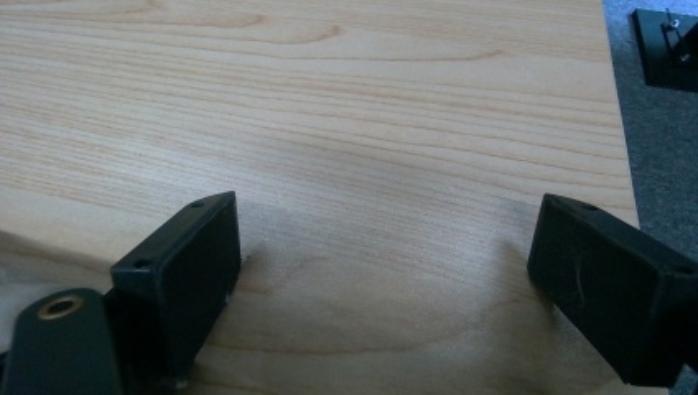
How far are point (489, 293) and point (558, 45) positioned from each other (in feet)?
0.359

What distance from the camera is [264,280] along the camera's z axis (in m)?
0.101

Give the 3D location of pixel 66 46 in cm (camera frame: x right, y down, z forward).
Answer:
(-11.3, -6.0, 14.2)

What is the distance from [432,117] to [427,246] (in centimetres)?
4.8

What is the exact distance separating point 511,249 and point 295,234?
6.4 cm

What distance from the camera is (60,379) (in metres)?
0.044

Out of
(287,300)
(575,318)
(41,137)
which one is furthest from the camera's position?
(41,137)

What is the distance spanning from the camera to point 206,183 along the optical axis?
0.379ft

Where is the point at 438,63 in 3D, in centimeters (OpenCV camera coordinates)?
(3.5, -5.2, 13.9)

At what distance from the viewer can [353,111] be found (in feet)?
0.421

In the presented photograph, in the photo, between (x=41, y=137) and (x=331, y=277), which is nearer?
(x=331, y=277)

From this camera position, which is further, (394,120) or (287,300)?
(394,120)

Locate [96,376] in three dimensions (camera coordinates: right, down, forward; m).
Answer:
(-0.032, 0.022, 0.044)

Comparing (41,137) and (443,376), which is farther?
(41,137)

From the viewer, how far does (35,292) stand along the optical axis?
0.286 ft

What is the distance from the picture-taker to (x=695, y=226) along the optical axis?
2.486 feet

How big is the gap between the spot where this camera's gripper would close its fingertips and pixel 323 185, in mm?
20

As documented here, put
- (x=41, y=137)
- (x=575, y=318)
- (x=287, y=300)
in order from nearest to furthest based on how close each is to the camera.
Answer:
(x=575, y=318) → (x=287, y=300) → (x=41, y=137)

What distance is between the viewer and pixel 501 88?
0.133m

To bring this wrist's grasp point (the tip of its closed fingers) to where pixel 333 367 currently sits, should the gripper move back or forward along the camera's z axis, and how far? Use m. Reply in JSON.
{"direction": "back", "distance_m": 0.023}

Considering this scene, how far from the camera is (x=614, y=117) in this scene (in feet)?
0.417

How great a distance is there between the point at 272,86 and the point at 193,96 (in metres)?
0.029

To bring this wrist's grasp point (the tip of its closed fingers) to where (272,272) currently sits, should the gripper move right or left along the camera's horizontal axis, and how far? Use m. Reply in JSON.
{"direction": "left", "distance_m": 0.030}

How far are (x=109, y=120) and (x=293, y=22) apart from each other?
80mm

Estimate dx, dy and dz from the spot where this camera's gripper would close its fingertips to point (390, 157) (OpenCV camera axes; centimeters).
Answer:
(0.5, -2.0, 0.7)

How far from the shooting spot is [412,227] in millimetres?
108

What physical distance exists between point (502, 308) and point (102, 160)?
134 mm
